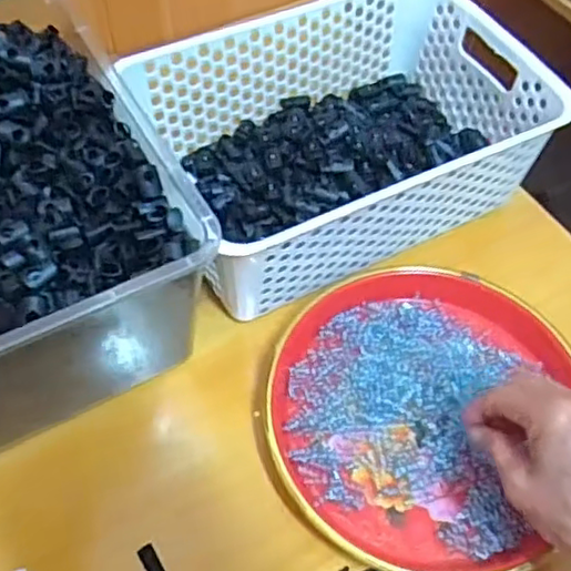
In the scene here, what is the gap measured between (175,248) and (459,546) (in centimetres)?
25.4

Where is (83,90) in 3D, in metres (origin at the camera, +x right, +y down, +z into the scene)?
(-0.135, -0.131, 0.467)

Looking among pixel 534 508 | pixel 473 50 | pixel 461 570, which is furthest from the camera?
pixel 473 50

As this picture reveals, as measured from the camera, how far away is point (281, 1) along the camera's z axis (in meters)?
0.75

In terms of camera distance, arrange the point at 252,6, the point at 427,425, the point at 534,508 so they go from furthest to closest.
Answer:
the point at 252,6, the point at 427,425, the point at 534,508

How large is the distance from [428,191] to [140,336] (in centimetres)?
23.4

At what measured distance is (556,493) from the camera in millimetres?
364

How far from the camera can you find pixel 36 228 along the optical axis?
0.42m

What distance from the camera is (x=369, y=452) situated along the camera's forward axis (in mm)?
471

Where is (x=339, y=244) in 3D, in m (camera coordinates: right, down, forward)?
(0.038, -0.029, 0.492)

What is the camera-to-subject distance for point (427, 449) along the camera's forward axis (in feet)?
1.54

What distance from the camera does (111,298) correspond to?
37.3 centimetres

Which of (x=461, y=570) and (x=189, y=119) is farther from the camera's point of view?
(x=189, y=119)

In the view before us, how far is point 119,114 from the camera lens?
0.46 m

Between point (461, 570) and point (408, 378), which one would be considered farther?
point (408, 378)

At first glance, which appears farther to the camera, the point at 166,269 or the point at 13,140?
the point at 13,140

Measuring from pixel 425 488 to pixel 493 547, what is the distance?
54 millimetres

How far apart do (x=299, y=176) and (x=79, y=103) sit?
184mm

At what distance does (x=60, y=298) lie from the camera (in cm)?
40.9

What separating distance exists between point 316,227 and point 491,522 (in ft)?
0.71

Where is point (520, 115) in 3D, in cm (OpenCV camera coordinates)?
(19.4, -14.0, 56.7)

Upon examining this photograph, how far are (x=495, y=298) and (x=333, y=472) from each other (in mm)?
179

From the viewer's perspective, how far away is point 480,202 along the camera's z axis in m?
0.56
